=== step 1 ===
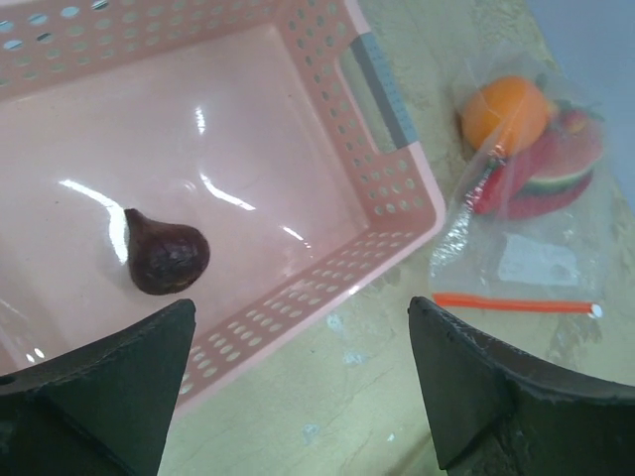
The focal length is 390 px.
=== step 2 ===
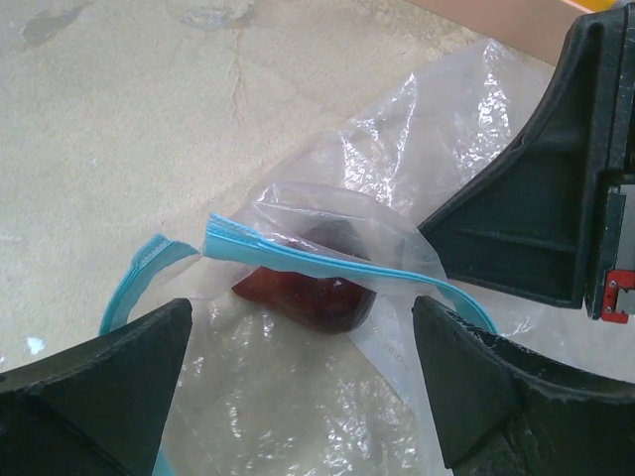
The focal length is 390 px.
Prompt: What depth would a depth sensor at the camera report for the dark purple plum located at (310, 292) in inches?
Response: 6.4 inches

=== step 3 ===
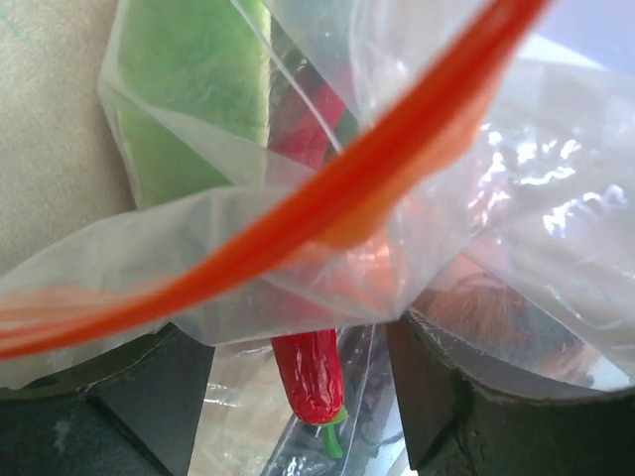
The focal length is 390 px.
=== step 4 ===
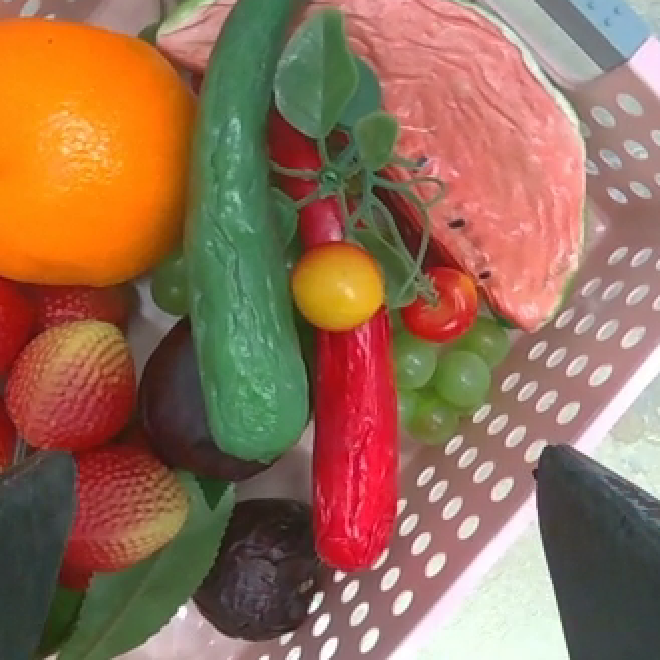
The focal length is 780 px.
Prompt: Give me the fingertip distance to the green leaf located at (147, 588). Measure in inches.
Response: 4.1 inches

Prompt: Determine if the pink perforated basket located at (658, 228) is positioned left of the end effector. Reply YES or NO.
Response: NO

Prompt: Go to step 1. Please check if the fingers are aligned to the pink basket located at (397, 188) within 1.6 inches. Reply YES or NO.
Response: NO

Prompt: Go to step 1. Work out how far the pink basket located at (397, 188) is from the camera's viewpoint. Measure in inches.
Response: 11.7 inches

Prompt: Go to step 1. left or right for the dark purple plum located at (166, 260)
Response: left

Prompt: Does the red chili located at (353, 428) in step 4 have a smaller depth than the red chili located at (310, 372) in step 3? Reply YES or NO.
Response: NO

